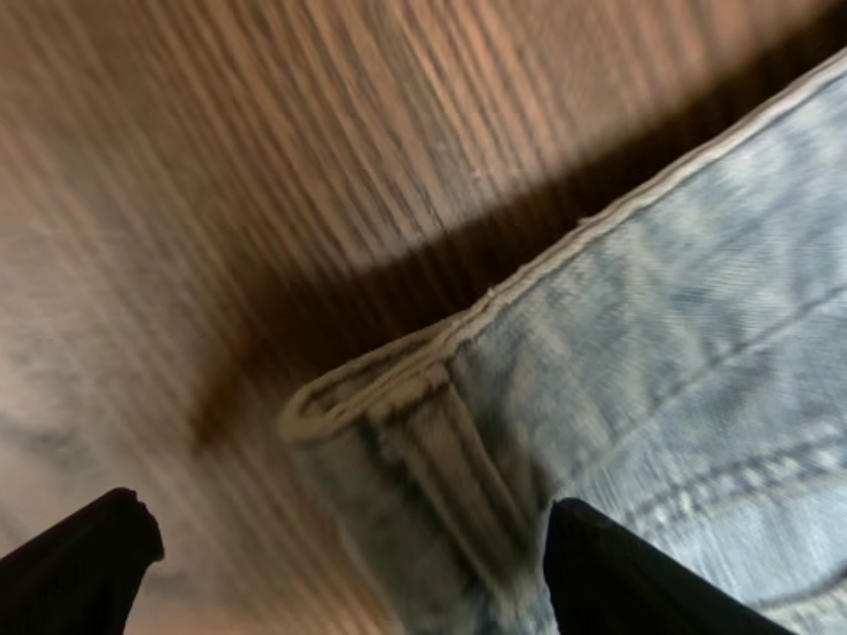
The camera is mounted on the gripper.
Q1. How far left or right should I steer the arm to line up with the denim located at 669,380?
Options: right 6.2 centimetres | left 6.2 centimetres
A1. right 6.2 centimetres

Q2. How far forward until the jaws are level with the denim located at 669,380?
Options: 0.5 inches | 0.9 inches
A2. 0.9 inches

